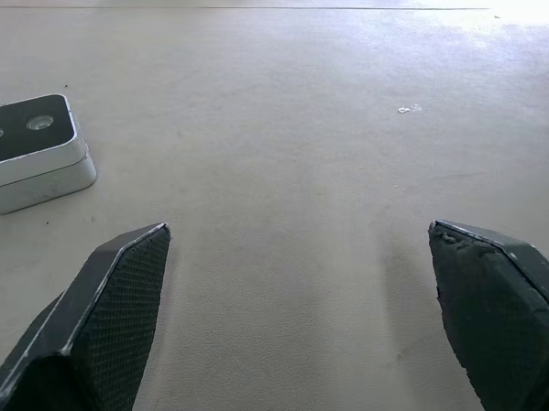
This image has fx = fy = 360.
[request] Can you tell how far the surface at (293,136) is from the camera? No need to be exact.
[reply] 6 inches.
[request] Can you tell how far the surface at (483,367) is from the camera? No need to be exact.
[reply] 3 inches.
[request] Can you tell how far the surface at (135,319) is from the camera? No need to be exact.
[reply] 3 inches.
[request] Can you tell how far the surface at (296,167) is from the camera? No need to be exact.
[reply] 6 inches.
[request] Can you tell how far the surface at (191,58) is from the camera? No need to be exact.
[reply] 9 inches.
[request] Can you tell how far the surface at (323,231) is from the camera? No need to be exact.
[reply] 5 inches.
